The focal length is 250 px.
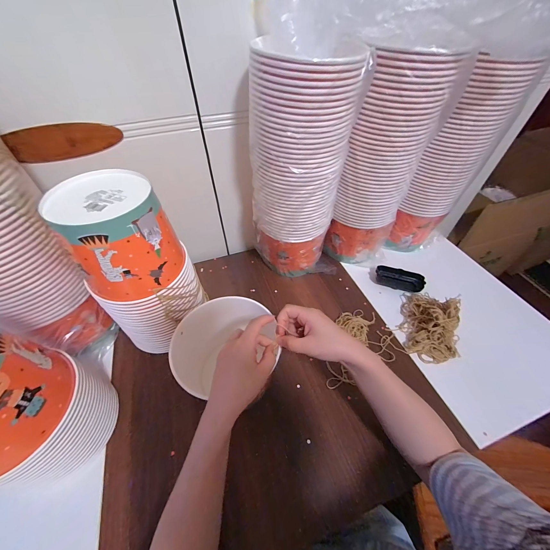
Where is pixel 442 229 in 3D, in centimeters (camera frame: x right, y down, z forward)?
(73.0, -19.7, 107.3)

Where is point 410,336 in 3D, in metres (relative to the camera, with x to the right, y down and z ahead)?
(0.288, 0.130, 0.522)

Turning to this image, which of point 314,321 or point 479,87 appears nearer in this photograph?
point 314,321

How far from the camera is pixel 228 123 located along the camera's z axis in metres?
0.471

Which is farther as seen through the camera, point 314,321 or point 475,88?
point 475,88

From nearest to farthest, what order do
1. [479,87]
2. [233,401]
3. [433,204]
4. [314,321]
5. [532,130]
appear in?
1. [233,401]
2. [314,321]
3. [479,87]
4. [433,204]
5. [532,130]

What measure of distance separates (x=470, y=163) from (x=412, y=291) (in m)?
0.290

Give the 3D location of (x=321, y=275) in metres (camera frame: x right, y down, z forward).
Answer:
(0.123, 0.002, 0.646)

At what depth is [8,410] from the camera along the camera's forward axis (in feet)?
0.856

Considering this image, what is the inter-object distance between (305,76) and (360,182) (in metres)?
0.231

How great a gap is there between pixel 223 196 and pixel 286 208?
0.193 metres

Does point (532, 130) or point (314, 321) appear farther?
point (532, 130)

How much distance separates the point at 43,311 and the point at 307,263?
1.657 feet

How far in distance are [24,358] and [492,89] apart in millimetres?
767

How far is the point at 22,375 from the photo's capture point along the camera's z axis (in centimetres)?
27.6

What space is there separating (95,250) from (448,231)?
123.6 cm

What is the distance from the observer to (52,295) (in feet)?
1.283

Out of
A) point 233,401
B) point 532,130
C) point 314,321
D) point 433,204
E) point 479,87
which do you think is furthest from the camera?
point 532,130

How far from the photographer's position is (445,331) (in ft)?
1.613

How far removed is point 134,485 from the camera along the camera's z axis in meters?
0.369

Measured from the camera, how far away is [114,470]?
38.1 centimetres

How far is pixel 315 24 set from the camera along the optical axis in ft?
1.030

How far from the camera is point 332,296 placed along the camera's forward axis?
0.605 meters
